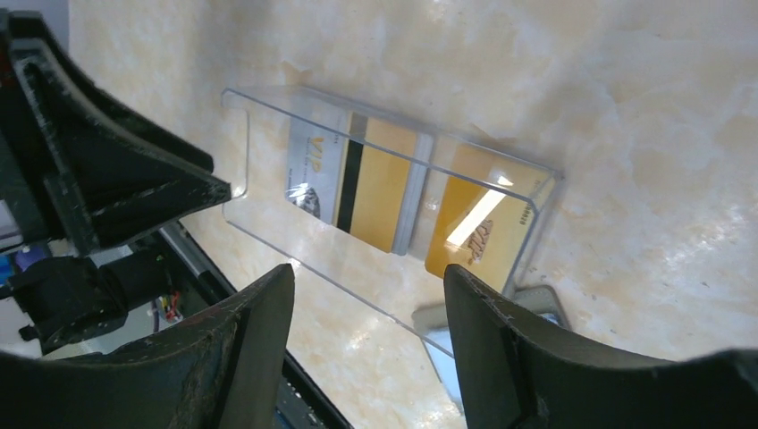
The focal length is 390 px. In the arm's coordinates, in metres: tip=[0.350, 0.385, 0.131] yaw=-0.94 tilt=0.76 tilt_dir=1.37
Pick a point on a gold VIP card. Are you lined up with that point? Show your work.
Gold VIP card: pixel (485, 218)
Going straight down, the gripper lands at: (468, 201)
Offset right in the picture ≈ 0.012 m
Offset up in the picture ≈ -0.009 m
Picture right, in the arm's axes = (cos(yaw), sin(yaw)) = (cos(-0.94), sin(-0.94)) = (0.590, -0.808)
Picture up, in the arm's axes = (-sin(yaw), cos(yaw)) = (0.808, 0.590)
Move = offset right · picture right + offset up · picture up = 0.012 · (0.590, -0.808) + (-0.009) · (0.808, 0.590) = (0.000, -0.015) m
New position = tip + move = (0.350, 0.385) + (0.000, -0.015) = (0.350, 0.370) m
Length of the move = √(0.000² + (-0.015)²) = 0.015 m
Lined up (within 0.02 m)? 0.015 < 0.02, so yes
